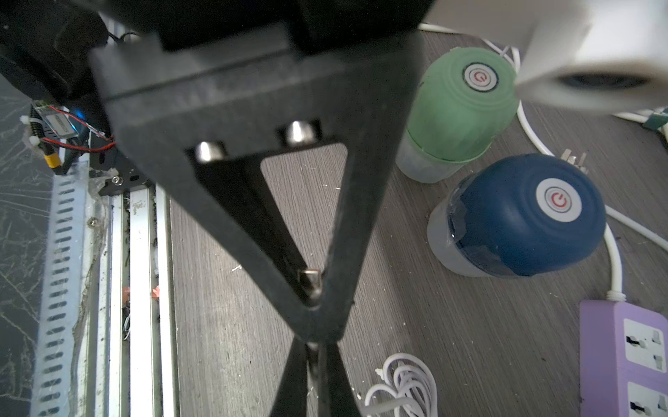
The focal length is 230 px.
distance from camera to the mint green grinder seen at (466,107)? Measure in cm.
18.6 centimetres
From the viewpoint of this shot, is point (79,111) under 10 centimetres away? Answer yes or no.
no
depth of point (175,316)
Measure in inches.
9.6 inches
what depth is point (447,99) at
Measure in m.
0.190 metres
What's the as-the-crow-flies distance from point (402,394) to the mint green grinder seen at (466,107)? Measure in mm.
243 millimetres
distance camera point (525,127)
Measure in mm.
303 millimetres
